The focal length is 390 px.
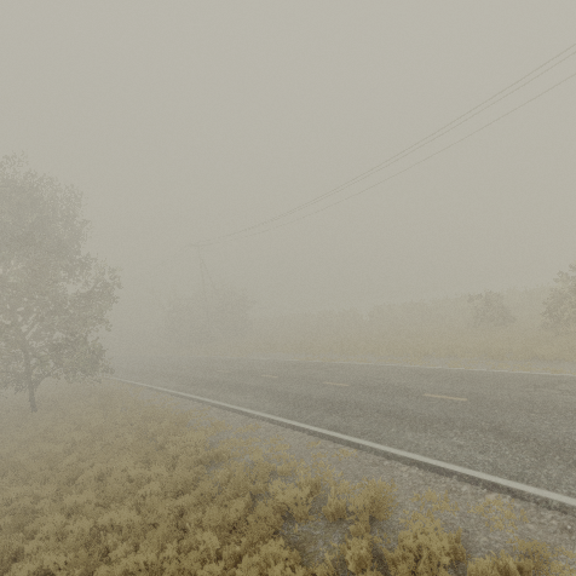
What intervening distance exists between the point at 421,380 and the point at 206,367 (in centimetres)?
1661

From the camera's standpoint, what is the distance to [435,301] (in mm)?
33331

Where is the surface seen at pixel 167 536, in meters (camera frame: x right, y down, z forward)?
(-2.49, 5.18, 7.52)

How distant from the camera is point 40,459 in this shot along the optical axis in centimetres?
1384

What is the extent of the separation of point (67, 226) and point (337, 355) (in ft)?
60.0

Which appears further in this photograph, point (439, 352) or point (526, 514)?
point (439, 352)

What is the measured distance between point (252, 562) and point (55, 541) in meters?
4.67

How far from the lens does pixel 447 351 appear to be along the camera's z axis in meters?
19.2

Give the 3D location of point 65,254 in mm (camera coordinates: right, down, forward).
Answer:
(-11798, -1632, 20518)

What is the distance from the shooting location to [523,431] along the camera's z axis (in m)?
9.02

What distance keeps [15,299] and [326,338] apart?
21554mm

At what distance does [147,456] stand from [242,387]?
23.5ft

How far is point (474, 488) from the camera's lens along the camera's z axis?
744 centimetres

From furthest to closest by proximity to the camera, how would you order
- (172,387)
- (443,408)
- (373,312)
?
(373,312) → (172,387) → (443,408)

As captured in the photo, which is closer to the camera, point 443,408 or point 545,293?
point 443,408

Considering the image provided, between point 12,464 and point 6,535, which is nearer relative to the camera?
point 6,535

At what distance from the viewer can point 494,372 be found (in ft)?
47.0

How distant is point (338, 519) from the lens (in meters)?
7.22

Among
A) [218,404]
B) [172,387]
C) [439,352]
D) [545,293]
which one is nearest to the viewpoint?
[218,404]

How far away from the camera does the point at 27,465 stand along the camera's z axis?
12.1 metres

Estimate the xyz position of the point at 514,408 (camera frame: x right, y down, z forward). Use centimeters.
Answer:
(615, 333, 1039)
